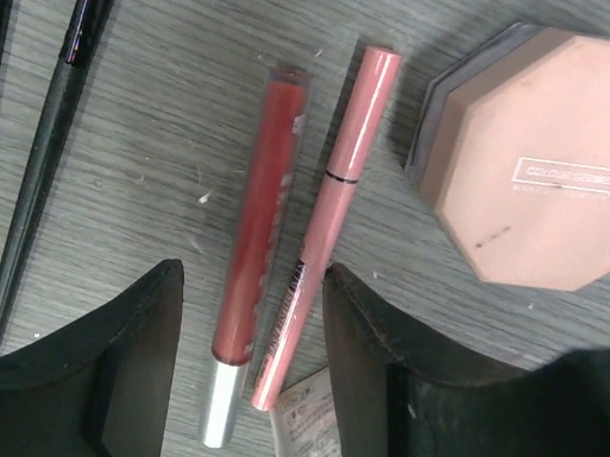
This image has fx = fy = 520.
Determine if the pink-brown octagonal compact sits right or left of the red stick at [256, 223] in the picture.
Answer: Right.
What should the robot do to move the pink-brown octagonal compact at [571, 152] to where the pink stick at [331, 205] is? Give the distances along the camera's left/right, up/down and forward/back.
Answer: Left 0.052 m, down 0.012 m, forward 0.028 m.
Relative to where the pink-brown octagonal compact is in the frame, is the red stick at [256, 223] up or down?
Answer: Down.
